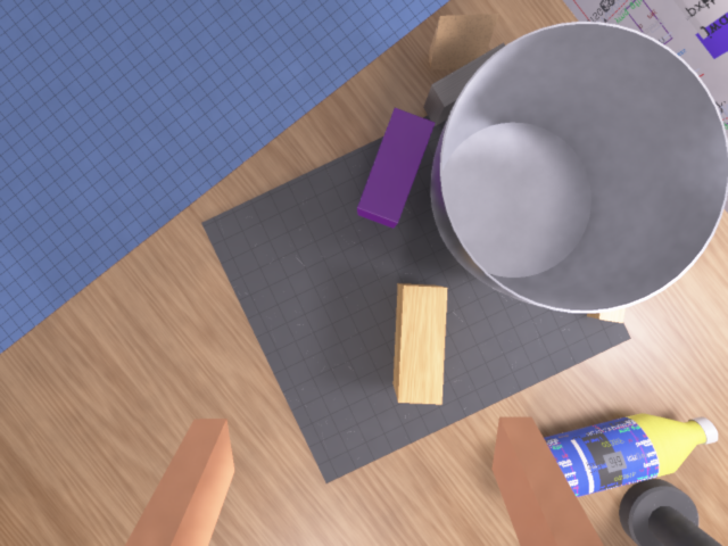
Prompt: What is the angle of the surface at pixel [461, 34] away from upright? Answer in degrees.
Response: 18

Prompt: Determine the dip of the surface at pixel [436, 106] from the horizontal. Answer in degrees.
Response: 90

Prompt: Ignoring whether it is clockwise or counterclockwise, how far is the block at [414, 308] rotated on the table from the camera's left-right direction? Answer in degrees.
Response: 87

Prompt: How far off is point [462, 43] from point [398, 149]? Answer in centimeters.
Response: 16.1

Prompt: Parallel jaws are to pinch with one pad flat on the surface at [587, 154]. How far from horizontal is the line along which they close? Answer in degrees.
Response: 17

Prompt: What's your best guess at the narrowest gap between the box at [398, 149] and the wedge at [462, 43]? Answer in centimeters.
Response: 8.8

